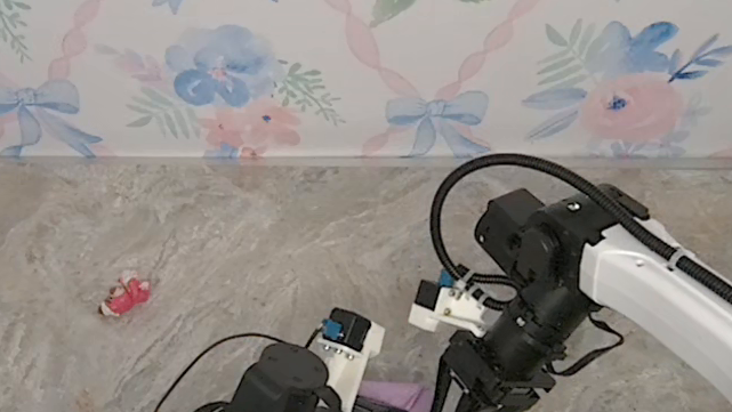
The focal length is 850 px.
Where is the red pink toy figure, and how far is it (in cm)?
(127, 292), 106.2 cm
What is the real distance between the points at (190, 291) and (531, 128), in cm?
55.0
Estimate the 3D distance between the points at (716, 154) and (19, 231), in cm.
102.7
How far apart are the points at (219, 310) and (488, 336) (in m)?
0.42
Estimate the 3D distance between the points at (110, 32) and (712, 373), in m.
0.85
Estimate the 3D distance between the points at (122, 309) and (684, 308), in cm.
69.6
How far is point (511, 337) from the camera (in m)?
0.74
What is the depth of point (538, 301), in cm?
73.1
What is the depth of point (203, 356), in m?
0.74
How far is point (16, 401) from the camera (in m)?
1.00
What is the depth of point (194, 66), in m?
1.16
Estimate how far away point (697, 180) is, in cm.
124.6
